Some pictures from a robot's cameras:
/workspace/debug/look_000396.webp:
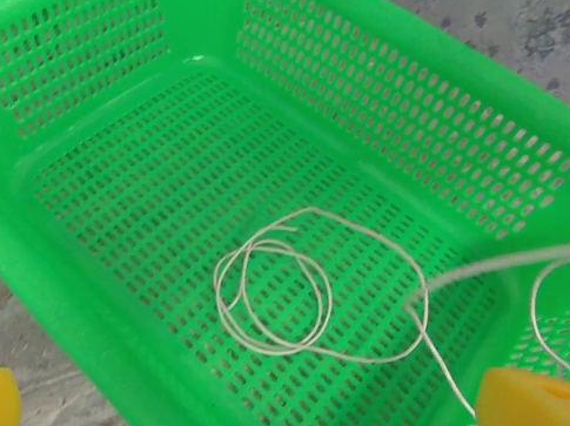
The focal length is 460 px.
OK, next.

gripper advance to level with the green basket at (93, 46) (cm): 26
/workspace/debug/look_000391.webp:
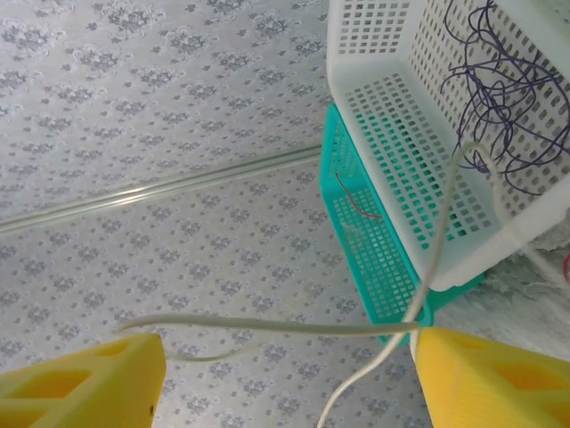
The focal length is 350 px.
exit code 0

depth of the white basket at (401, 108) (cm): 46
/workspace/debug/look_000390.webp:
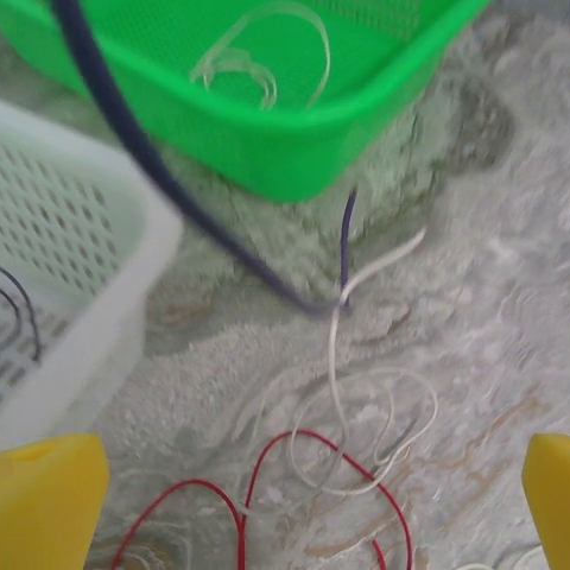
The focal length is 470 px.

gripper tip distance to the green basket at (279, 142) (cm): 18
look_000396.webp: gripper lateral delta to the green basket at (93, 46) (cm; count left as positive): 10
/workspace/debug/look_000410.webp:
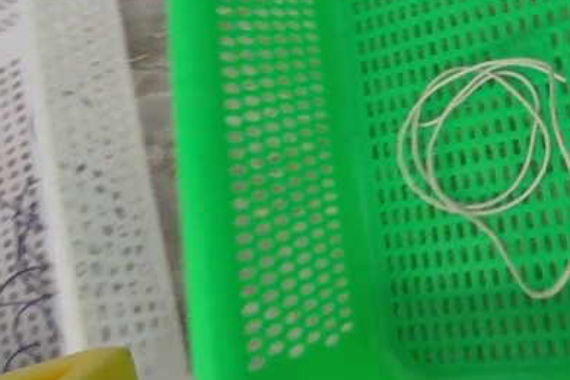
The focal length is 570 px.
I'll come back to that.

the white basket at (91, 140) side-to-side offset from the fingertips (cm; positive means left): 14
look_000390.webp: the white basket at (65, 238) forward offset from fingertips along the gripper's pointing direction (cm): 15
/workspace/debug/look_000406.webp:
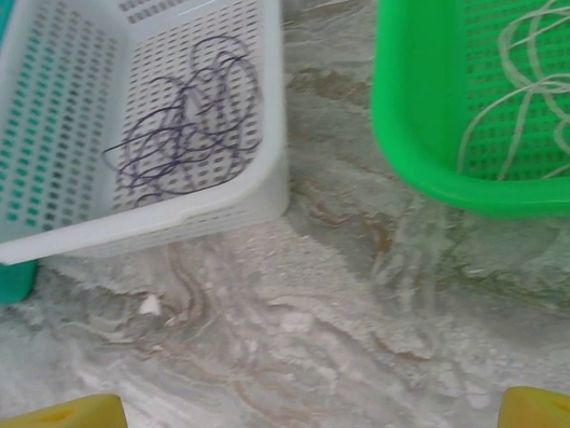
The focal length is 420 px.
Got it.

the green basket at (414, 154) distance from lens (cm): 20
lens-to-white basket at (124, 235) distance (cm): 25
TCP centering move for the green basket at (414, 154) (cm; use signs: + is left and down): (-5, -3)
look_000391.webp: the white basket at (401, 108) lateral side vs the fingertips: right
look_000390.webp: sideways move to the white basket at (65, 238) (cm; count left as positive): 12
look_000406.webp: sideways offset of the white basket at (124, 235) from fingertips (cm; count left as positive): 11
